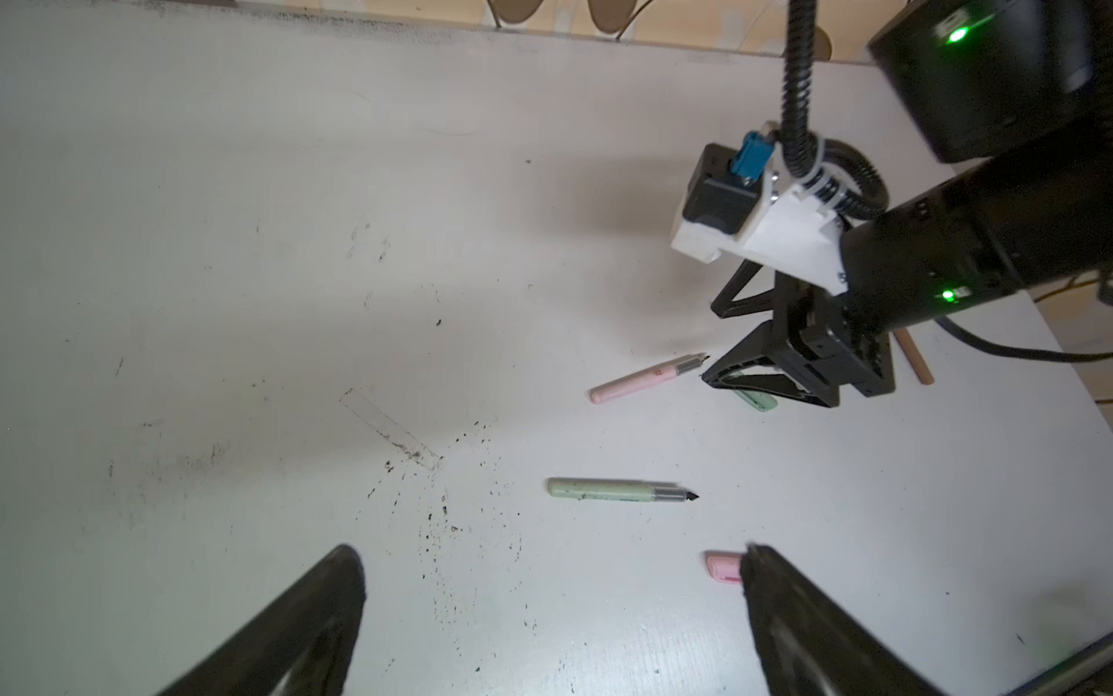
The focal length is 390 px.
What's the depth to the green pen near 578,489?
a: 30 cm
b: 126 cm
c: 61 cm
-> a
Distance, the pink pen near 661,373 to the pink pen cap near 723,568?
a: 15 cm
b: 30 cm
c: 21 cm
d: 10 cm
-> a
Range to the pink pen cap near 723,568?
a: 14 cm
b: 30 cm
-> b
